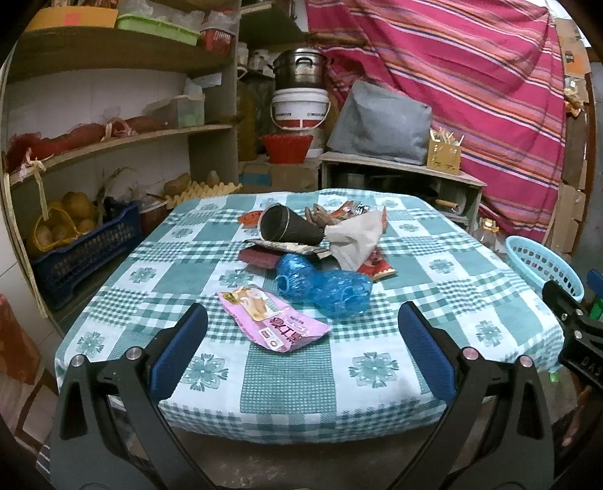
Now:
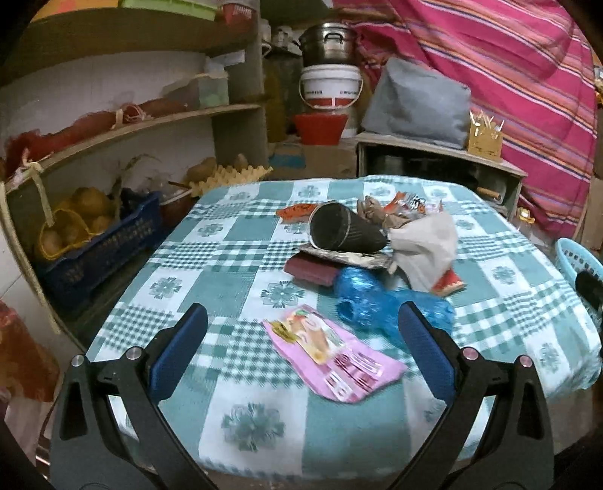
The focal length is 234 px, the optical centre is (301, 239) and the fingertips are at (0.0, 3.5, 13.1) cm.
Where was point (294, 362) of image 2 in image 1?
[236, 317]
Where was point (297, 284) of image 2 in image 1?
[248, 271]
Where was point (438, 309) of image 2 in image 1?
[359, 284]
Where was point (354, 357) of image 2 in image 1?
[287, 320]
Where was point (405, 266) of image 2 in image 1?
[337, 255]
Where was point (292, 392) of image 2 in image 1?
[236, 346]
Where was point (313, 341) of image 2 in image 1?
[254, 305]
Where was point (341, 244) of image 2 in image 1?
[282, 236]
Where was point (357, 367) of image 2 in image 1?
[288, 328]
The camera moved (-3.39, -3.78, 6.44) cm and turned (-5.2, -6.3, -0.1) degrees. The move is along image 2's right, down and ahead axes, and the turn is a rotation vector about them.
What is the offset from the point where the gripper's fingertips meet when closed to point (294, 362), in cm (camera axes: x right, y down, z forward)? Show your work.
Same point in image 1: (236, 317)
Lens distortion: too large to triangulate
Depth: about 16.1 cm
Right of the camera: about -0.5 cm
Down from the camera: about 9.4 cm
Offset = (right, down, depth) - fingertips = (-0.5, 9.4, 16.1) - (0.0, 3.5, 13.1) = (-0.5, 5.9, 3.0) cm
Between the fingers? no
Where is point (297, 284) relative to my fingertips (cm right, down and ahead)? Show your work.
Same point in image 1: (248, 271)
Lens distortion: small
With the camera's turn undone = (248, 271) rotated by (5.2, 6.3, 0.1) degrees = (275, 249)
Shift in y = 249 - 284 = -35 px
Pixels from centre = 249 - 239 = 10 px
Depth = (focal length * move down - pixels from centre * move ahead) / shift = (234 * (-3.78) - 10 * 6.44) / (-35) = (-884.52 - 64.4) / (-35) = -948.92 / (-35) = 27.1 cm
Right of the camera = (x - centre x) * depth / focal length = (297 - 301) * 27.1 / 234 = -0.5 cm
Down from the camera = (y - centre y) * depth / focal length = (284 - 239) * 27.1 / 234 = 5.2 cm
Offset = (right, down, depth) - fingertips = (-0.5, 5.2, 27.1) - (0.0, 3.5, 13.1) = (-0.5, 1.7, 14.0) cm
Between the fingers? no
